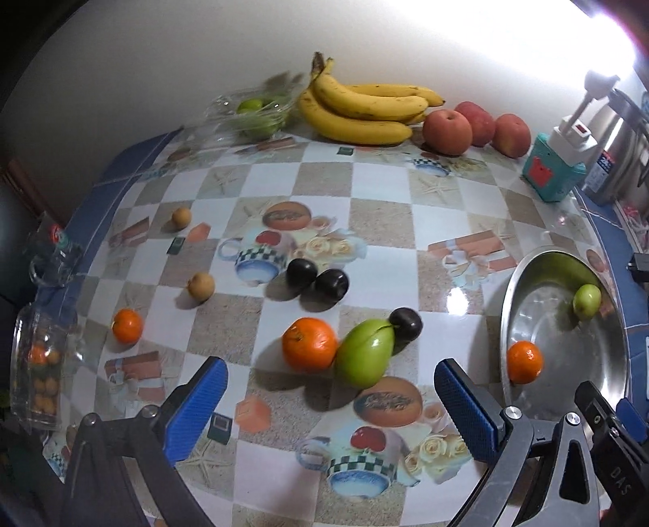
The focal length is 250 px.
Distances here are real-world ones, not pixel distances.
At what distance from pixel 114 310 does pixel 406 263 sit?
1.098ft

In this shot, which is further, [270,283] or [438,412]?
[270,283]

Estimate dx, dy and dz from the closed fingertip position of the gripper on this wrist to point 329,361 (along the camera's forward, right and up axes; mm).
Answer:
(34, 1, -17)

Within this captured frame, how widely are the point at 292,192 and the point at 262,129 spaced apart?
146 mm

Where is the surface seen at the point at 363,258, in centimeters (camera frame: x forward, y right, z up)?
(22.6, 3.2, 2.4)

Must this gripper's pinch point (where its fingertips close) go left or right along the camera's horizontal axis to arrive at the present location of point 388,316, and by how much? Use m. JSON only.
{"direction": "right", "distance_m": 0.050}

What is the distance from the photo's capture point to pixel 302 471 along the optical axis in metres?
0.148

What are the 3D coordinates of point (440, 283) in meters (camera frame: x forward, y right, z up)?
(0.211, 0.101, 0.002)

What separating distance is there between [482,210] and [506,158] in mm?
181

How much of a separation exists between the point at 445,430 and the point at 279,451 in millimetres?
129

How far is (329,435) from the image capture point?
16.1cm

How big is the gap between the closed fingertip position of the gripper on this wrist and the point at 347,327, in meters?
0.070

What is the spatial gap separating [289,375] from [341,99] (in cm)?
33.5

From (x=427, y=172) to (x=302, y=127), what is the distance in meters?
0.214

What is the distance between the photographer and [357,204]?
0.838ft

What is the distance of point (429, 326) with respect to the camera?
0.195 m

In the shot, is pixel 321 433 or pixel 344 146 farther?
pixel 344 146

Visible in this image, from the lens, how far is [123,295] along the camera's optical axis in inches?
8.94

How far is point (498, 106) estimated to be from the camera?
289mm

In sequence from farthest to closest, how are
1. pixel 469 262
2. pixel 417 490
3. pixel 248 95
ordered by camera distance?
pixel 248 95
pixel 469 262
pixel 417 490

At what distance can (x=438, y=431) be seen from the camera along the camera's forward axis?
156mm

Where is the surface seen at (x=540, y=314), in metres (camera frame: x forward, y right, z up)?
(0.187, 0.218, -0.030)

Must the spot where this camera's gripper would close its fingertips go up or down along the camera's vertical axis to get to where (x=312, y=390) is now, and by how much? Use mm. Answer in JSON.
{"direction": "down", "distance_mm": 46}

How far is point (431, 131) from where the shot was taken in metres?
0.274

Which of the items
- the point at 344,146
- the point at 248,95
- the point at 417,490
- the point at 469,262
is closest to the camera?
the point at 417,490

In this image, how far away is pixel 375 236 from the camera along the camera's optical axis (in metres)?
0.237

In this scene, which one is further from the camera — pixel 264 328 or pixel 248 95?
pixel 248 95
